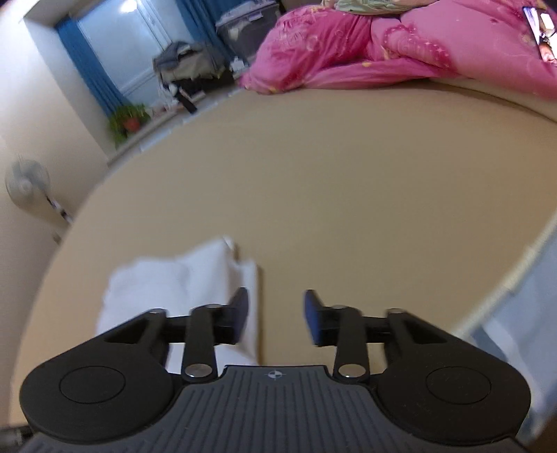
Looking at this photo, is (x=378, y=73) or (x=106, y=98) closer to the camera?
(x=378, y=73)

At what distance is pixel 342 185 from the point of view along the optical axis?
0.374 m

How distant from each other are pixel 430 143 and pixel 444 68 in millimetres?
282

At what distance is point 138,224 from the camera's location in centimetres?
58.7

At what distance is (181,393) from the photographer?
4.9 centimetres

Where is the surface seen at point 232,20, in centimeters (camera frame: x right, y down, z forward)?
(-36.5, -164.3, 150.3)

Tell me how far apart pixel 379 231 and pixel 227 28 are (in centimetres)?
208.8

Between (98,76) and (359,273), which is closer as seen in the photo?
(359,273)

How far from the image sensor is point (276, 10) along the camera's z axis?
59.41 inches

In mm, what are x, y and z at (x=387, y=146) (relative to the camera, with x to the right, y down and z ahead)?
(181, -147, 400)

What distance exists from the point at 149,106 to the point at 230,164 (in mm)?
2032

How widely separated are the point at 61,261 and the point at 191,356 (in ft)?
3.406

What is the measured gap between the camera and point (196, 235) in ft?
1.429

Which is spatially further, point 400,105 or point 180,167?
point 180,167

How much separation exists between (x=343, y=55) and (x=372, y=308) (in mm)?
809

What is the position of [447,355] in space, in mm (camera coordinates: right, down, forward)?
(48, 35, 58)

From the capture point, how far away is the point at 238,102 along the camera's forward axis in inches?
42.37

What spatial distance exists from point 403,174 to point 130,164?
128.9cm

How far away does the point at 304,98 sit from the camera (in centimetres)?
74.1

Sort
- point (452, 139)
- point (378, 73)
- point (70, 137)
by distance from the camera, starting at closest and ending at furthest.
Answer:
point (452, 139) → point (378, 73) → point (70, 137)

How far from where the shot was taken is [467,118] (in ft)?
1.208

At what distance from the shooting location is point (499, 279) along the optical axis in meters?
0.187

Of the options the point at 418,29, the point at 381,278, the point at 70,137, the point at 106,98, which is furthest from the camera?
the point at 106,98
